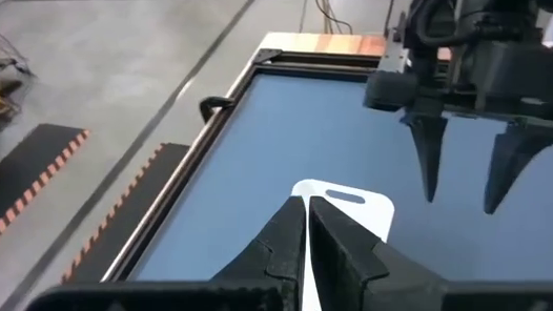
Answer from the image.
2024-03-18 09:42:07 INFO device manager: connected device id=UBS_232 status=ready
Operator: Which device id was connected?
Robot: The connected device id was UBS_232.
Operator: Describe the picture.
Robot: Black gripper fingers are seen over a blue table with a white board that has a slot in it, while another dark gripper hangs at the upper right and striped mats lie on the floor.
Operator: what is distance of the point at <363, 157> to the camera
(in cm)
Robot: about 60.7 centimetres
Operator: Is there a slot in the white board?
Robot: Yes, there is.
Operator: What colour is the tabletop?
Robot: The tabletop is blue.
